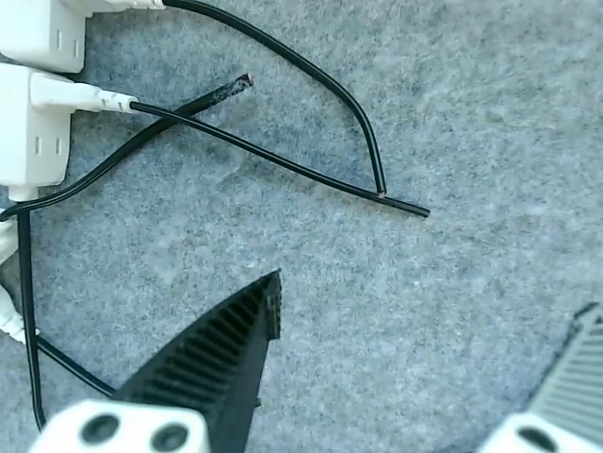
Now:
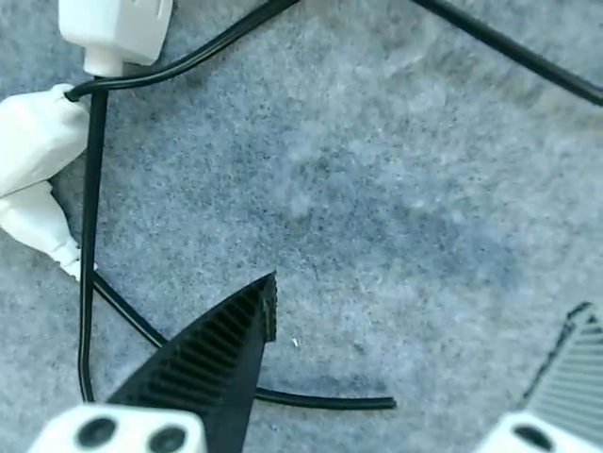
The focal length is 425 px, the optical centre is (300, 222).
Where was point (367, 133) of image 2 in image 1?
[215, 218]
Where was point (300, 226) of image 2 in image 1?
[181, 285]
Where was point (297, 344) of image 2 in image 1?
hidden
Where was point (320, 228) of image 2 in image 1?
[195, 286]
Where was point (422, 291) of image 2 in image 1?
hidden
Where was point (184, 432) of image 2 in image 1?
on the gripper
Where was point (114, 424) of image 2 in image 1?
on the gripper
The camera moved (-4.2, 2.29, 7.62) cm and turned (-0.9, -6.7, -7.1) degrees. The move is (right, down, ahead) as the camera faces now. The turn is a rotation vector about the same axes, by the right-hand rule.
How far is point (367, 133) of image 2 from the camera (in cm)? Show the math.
Match in image 1: (215, 218)
Lens distortion: small
Corrected for the turn = (215, 218) rotated by (0.9, 6.7, 7.1) degrees = (267, 204)
Shift in x = 267 - 367 = -100 px
Pixels from centre = 267 - 300 = -33 px
Depth = (focal length · move right - pixels from centre · move ahead) / shift = (425 · (-4.2) - (-33) · 7.62) / (-100) = (-1785 - (-251.46)) / (-100) = -1533.54 / (-100) = 15.3 cm
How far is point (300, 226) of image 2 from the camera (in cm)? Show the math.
Match in image 1: (181, 285)
Lens distortion: small
Corrected for the turn = (181, 285) rotated by (0.9, 6.7, 7.1) degrees = (227, 265)
Shift in x = 227 - 300 = -73 px
Pixels from centre = 227 - 300 = -73 px
Depth = (focal length · move right - pixels from centre · move ahead) / shift = (425 · (-4.2) - (-73) · 7.62) / (-73) = (-1785 - (-556.26)) / (-73) = -1228.74 / (-73) = 16.8 cm
